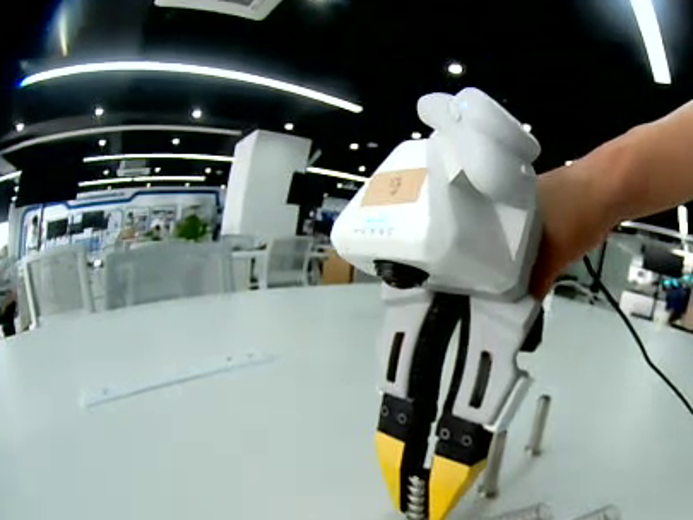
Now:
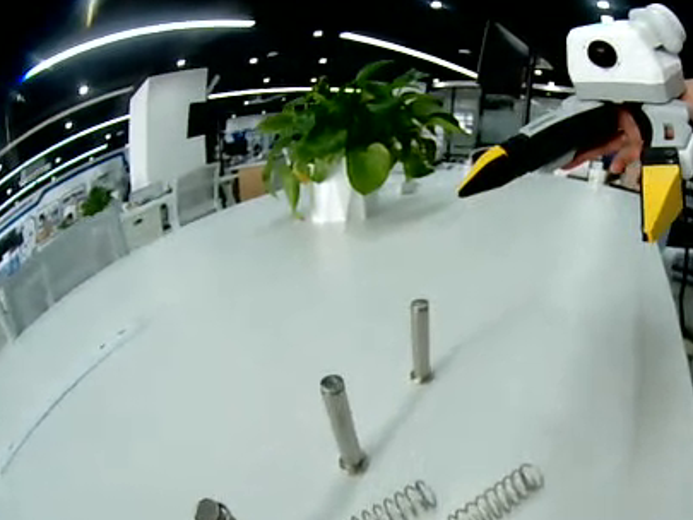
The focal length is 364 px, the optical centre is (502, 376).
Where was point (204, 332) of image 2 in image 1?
[342, 382]
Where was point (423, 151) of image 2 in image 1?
hidden
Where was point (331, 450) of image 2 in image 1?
hidden
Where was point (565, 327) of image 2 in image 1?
[634, 436]
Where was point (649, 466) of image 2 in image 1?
out of view
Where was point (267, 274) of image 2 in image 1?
hidden
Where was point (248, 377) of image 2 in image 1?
hidden
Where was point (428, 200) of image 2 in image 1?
hidden
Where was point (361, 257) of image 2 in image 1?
hidden
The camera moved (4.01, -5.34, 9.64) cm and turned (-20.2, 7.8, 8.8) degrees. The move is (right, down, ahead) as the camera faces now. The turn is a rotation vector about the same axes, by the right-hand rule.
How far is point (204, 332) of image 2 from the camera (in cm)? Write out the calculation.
Same point in image 1: (342, 382)
Lens distortion: too large to triangulate
Depth ≈ 26.8 cm
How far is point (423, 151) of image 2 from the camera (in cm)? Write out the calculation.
Same point in image 1: hidden, so can't triangulate
Depth ≈ 57.8 cm
